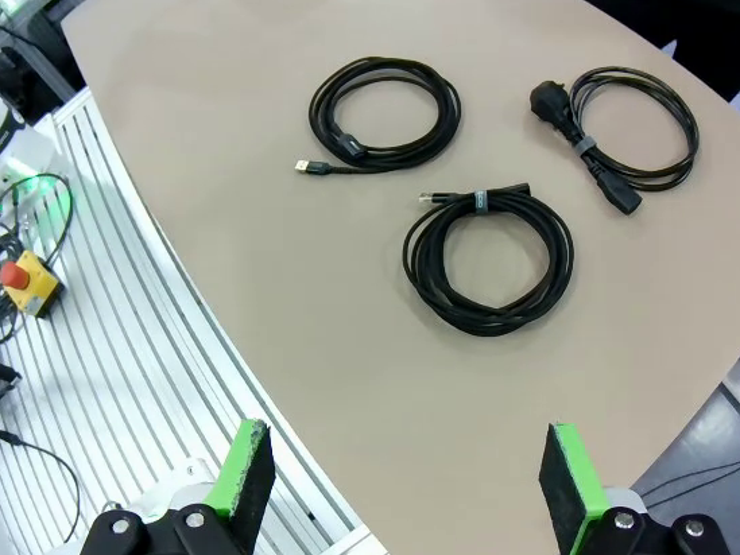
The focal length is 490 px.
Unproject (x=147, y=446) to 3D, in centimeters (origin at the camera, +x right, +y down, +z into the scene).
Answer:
(-29.4, 21.8, 56.6)

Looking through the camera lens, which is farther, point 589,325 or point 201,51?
point 201,51

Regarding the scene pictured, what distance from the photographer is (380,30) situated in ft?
1.84

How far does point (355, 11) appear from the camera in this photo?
585 mm

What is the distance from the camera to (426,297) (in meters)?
0.40

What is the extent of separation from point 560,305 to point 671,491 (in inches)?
43.68

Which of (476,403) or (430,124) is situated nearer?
(476,403)

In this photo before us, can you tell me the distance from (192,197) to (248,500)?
0.46 metres

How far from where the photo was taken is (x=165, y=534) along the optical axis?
8.7cm

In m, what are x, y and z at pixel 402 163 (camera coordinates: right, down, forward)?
(0.031, -0.112, 0.468)

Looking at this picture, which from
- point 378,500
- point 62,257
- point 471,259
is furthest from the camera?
point 62,257

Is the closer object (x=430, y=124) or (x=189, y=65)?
(x=430, y=124)

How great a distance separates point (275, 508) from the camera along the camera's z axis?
51.2 centimetres

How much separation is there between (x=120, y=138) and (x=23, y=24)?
59.80 inches

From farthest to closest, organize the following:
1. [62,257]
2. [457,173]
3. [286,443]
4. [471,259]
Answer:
[62,257], [286,443], [457,173], [471,259]

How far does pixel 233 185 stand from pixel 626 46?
1.618 ft

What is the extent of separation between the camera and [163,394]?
0.59m

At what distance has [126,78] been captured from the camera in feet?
2.07

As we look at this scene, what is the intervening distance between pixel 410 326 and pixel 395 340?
0.02 meters

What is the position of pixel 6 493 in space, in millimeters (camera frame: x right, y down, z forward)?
(-599, 343, 573)

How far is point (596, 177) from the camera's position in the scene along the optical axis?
0.43 meters

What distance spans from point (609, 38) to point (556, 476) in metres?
0.58

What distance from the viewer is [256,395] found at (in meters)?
0.56
